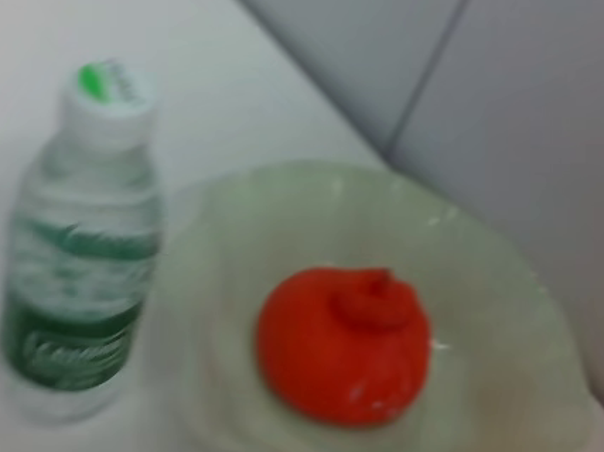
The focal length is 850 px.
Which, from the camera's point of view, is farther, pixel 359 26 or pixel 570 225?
pixel 359 26

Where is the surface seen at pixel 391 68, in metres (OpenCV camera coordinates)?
(0.060, -0.107, 0.578)

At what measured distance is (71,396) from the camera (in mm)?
379

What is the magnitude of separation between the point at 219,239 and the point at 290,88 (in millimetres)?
210

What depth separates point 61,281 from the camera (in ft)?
1.066

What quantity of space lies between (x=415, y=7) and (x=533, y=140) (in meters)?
0.117

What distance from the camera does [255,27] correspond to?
655 millimetres

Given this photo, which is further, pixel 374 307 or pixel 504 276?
pixel 504 276

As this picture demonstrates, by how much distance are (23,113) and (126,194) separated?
240 mm

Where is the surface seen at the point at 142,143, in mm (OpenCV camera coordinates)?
(-57, -29, 300)

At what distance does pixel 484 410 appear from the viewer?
1.492 ft

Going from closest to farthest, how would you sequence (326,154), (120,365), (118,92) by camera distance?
1. (118,92)
2. (120,365)
3. (326,154)

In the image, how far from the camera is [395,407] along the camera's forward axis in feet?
1.389

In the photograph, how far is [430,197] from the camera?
1.613 ft

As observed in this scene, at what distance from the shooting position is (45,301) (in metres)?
0.332

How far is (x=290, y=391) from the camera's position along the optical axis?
417 millimetres

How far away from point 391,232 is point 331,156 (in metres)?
0.106

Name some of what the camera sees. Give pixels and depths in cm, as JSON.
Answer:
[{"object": "plate", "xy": [514, 314], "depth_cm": 46.9}, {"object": "orange", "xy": [344, 346], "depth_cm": 40.8}, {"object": "bottle", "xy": [78, 243], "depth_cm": 31.4}]
